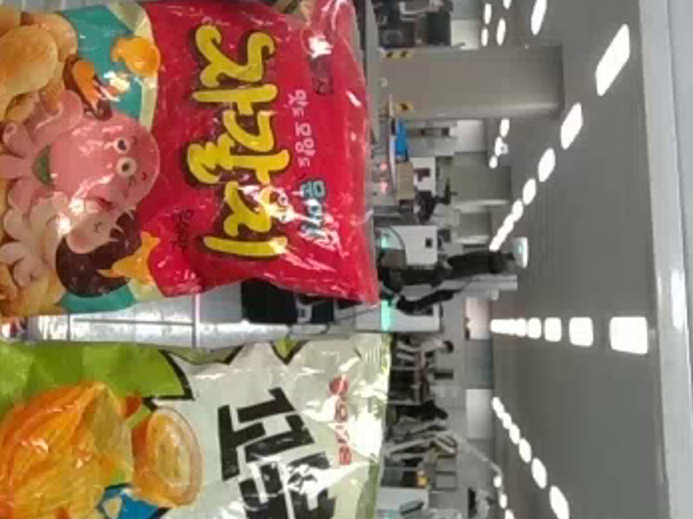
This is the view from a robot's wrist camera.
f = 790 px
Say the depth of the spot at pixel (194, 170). 387 mm
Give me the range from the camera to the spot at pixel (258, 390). 397 mm
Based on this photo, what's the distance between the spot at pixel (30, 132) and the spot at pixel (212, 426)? 166 mm
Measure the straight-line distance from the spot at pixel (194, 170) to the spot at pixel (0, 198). 94 mm
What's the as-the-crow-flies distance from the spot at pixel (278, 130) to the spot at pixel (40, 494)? 207 mm
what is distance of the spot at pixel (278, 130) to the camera 407 mm
